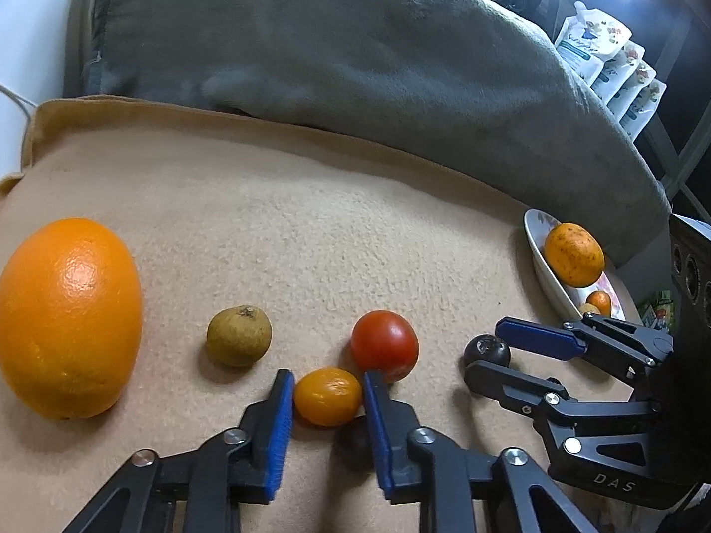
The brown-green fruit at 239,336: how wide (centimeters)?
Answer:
2.6 centimeters
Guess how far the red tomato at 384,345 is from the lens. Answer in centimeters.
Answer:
12.3 centimeters
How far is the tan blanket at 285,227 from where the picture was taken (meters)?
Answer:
0.171 meters
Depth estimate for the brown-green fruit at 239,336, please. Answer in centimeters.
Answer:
11.0 centimeters
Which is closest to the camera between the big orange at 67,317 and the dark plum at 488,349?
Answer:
the big orange
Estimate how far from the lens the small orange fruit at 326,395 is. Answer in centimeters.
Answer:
10.9 centimeters
